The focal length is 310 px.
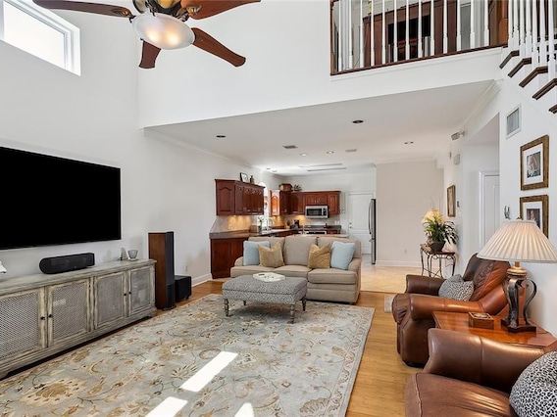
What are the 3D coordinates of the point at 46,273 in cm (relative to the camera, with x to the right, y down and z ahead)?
(-230, 65, 313)

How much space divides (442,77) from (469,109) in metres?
0.94

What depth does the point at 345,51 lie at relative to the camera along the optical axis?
13.0 feet

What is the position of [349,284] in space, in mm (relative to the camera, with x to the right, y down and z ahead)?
(1025, 1088, 4329)

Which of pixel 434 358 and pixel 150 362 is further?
pixel 150 362

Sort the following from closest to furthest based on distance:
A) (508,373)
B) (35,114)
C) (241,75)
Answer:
(508,373), (35,114), (241,75)

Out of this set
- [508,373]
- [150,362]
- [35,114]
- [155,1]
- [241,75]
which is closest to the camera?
[508,373]

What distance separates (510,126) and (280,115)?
8.24ft

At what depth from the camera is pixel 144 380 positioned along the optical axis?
246cm

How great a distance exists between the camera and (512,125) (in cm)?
269

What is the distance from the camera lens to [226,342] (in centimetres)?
314

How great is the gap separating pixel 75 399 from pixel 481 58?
4.59 metres

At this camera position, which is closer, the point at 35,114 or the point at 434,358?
the point at 434,358

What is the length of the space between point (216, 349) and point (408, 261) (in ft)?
19.0

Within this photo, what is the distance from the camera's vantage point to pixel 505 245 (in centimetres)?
184

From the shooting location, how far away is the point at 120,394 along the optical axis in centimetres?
227

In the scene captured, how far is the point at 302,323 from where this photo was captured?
362cm

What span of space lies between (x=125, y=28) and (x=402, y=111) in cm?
399

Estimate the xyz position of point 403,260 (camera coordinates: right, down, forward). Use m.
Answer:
(3.08, 1.29, 7.37)

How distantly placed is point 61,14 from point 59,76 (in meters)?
0.75

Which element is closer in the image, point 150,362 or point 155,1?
point 155,1

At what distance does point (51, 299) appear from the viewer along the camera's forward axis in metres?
2.92

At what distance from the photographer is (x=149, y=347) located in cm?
308
